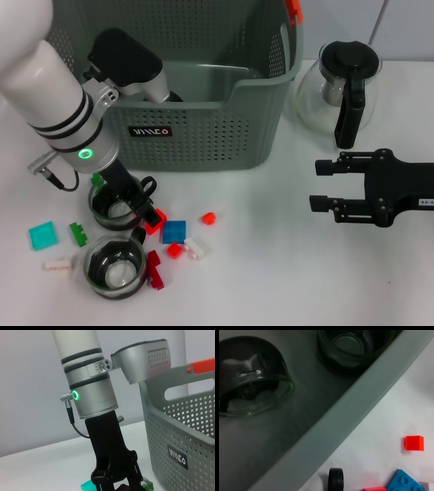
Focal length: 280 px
the surface at (150,442) depth (from camera) = 51.6 cm.
the surface at (180,335) distance from lens = 84.8 cm.
the surface at (14,443) observed depth = 82.3 cm.
depth at the surface at (62,469) = 65.3 cm.
depth of the surface at (180,474) = 41.0 cm.
depth order the surface at (127,484) vs the surface at (35,391) - farther = The surface at (35,391).
